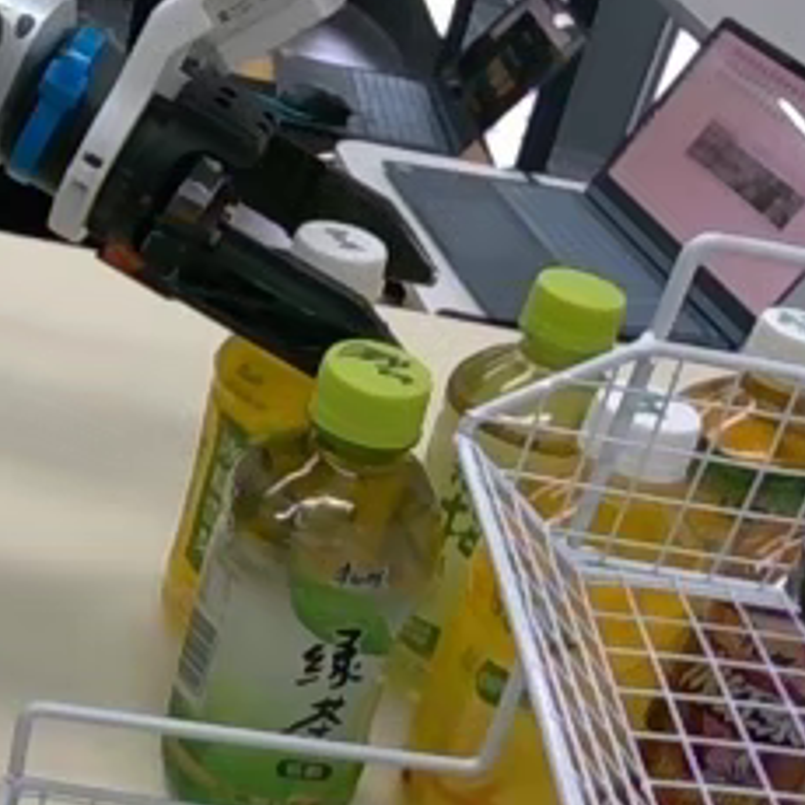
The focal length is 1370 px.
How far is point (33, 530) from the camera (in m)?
0.508
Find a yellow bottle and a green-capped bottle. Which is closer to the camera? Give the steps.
Yellow bottle: pixel (260, 397), depth ≈ 41.6 cm
Green-capped bottle: pixel (323, 554), depth ≈ 35.3 cm
Comparison: 35.3 < 41.6
Closer to the camera: green-capped bottle
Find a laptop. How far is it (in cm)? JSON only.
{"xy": [750, 148], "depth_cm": 117.7}
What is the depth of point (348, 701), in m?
0.371
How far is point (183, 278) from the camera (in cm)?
38.7
